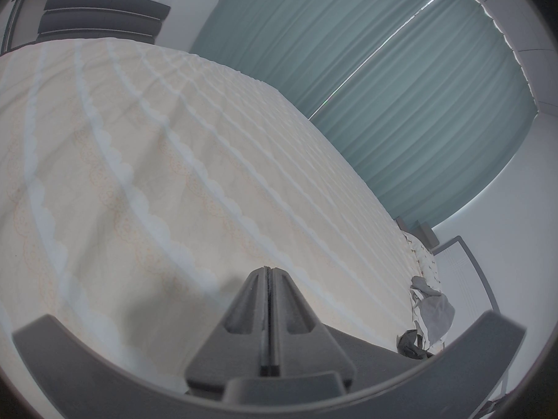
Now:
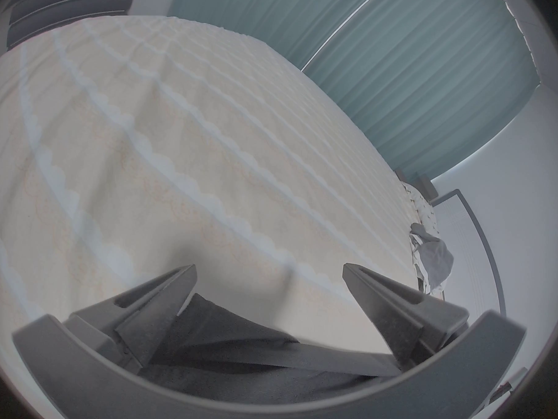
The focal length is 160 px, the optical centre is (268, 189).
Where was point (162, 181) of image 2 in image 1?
[155, 250]
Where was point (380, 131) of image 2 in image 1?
[382, 181]
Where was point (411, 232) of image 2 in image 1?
[411, 287]
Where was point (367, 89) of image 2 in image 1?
[371, 139]
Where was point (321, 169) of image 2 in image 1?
[324, 231]
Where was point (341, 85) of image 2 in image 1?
[346, 135]
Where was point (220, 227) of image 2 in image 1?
[213, 306]
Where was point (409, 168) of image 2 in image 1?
[410, 217]
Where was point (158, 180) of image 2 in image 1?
[151, 248]
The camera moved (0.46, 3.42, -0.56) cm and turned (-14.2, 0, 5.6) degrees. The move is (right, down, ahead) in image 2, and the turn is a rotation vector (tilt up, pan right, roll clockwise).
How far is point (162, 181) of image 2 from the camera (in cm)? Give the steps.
Match in image 1: (155, 250)
Lens distortion: too large to triangulate
Depth by eye ≈ 11.5 cm
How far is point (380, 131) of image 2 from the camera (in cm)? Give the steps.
Match in image 1: (382, 181)
Lens distortion: too large to triangulate
Depth by eye ≈ 124.4 cm
